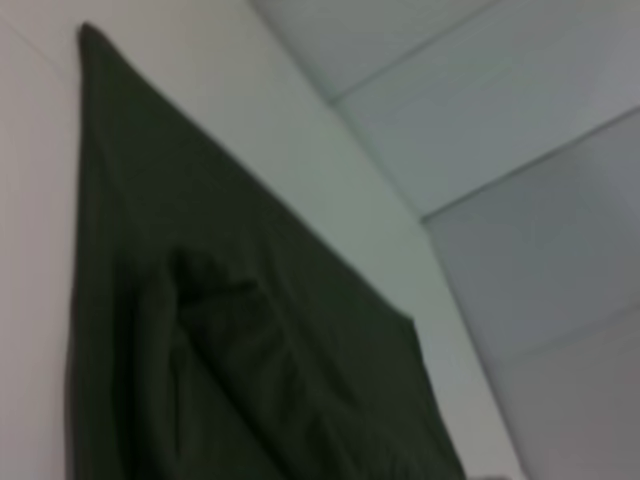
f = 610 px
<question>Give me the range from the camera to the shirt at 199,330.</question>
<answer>0.338 m</answer>
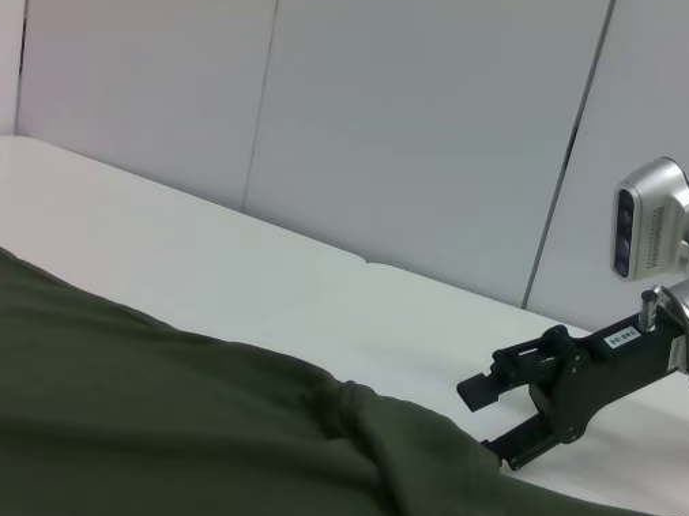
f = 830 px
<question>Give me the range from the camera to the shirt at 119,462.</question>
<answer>0.458 m</answer>
